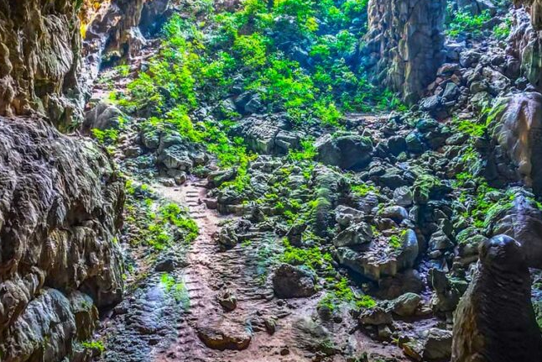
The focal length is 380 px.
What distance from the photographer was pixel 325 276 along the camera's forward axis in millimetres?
10153

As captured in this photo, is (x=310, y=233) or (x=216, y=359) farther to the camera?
(x=310, y=233)

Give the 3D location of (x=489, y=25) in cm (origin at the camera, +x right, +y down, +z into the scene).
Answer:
(1054, -755, 1818)

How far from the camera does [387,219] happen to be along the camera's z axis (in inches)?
449

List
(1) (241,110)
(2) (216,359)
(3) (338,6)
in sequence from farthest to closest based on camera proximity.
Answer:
(3) (338,6)
(1) (241,110)
(2) (216,359)

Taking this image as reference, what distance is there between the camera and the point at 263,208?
12.7 metres

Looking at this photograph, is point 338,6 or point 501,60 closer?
point 501,60

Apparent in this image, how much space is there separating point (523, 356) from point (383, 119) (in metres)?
13.4

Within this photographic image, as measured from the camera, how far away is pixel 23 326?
17.3 feet

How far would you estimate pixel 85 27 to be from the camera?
939 centimetres

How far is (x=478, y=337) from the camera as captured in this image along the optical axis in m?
5.58

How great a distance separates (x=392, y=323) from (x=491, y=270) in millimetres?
3372

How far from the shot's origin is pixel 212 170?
15.2m

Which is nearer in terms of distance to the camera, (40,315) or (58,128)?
(40,315)

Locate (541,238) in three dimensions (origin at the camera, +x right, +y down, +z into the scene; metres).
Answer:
(6.65, 1.37, 9.85)

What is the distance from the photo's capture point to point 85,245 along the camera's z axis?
7.17m

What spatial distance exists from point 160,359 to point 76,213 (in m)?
3.06

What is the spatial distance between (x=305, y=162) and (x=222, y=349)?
8915 millimetres

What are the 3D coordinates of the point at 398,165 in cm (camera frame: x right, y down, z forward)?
(481, -67, 1470)

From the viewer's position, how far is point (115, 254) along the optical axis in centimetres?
829

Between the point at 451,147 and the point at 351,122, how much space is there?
4762mm

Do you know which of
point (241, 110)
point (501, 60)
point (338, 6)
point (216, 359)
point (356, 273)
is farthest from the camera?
point (338, 6)

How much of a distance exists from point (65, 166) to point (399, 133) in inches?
522
